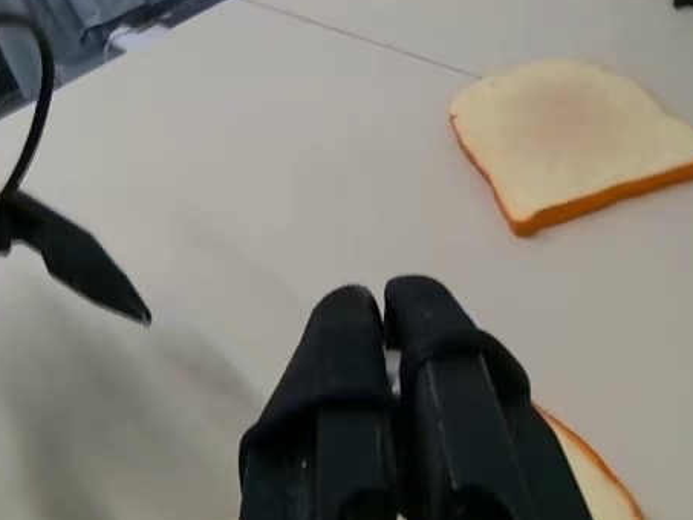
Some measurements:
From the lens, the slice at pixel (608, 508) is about 7.6 inches away.
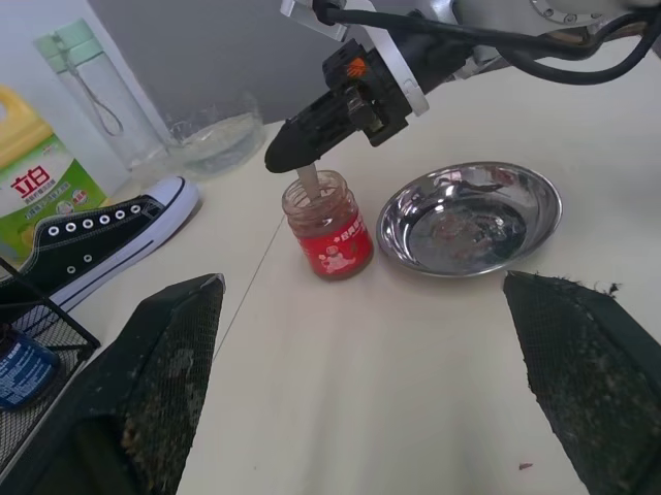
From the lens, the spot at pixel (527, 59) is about 8.5 inches away.
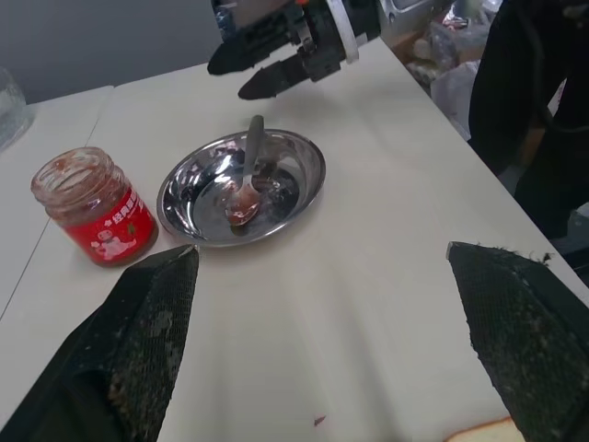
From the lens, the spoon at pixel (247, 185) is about 12.4 inches away.
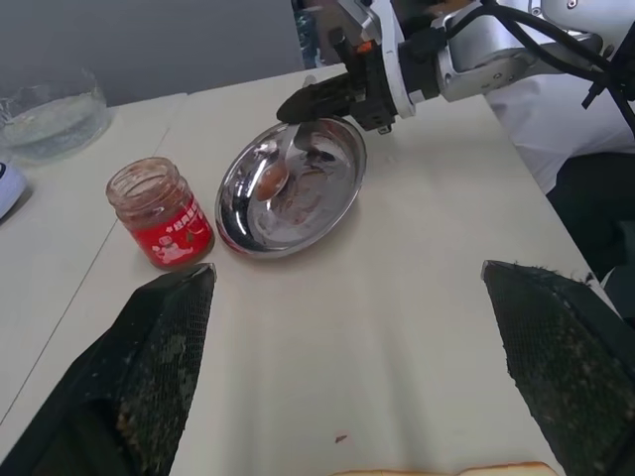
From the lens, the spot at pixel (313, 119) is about 13.0 inches away.
